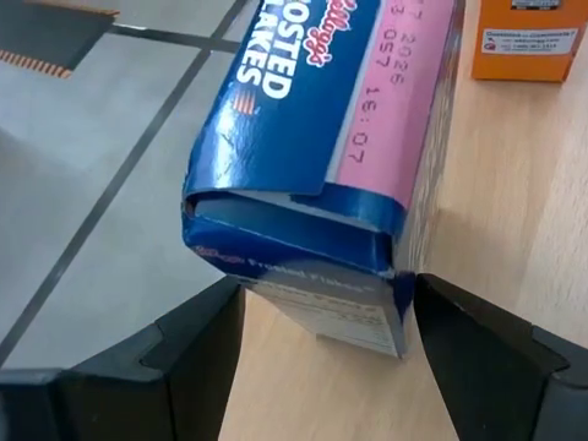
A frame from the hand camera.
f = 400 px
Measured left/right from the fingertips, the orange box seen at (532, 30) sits nine centimetres right.
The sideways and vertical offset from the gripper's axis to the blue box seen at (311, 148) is one centimetre left and five centimetres up.
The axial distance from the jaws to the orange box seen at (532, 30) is nine centimetres.
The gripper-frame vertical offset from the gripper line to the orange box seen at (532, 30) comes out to eight centimetres up.
